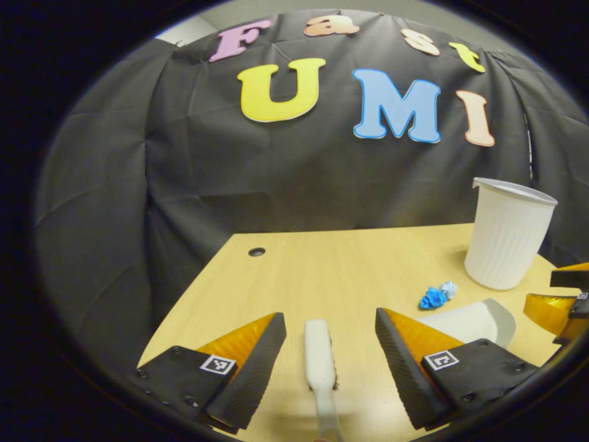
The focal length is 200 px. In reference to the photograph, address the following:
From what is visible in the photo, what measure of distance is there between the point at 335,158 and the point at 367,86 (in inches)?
13.45

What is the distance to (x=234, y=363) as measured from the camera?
6.6 centimetres

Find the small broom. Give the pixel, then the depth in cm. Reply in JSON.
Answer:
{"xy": [320, 356], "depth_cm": 20.0}

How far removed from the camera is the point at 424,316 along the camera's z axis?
273mm

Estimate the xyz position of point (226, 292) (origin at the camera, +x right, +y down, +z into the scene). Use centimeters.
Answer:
(-16.5, 18.5, 41.1)

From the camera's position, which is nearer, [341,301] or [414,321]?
[414,321]

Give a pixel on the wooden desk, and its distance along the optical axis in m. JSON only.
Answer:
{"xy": [314, 264], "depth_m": 0.506}

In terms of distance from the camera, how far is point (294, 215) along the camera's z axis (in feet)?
2.274

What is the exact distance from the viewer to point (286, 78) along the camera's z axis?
1.746 feet

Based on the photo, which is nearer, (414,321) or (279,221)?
(414,321)

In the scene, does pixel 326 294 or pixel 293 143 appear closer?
pixel 326 294

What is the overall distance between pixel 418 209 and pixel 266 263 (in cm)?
58.5

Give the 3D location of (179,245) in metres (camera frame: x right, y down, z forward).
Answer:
(-0.526, 0.118, 0.776)

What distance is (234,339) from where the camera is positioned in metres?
0.096

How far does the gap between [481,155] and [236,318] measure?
1070mm

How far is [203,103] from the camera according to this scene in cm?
58.7

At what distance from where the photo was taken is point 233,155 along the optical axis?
0.641 meters

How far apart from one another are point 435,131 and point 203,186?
0.910m

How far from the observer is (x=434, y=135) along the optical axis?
52.4 cm
